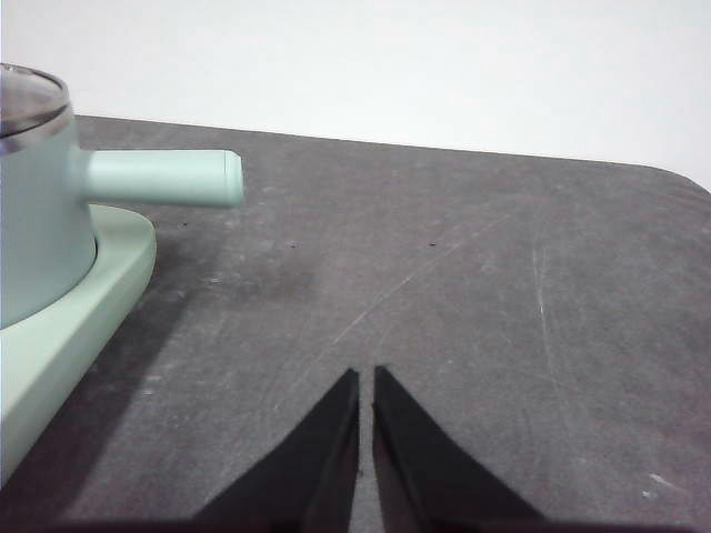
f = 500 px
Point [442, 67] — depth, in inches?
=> Around 26.2 in.
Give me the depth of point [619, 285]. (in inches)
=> Around 16.9 in.
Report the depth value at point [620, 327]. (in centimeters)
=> Around 37.9 cm.
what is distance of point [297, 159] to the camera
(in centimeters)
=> Around 62.7 cm.
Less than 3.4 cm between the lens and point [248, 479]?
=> No.
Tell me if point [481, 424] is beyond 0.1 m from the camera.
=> Yes.
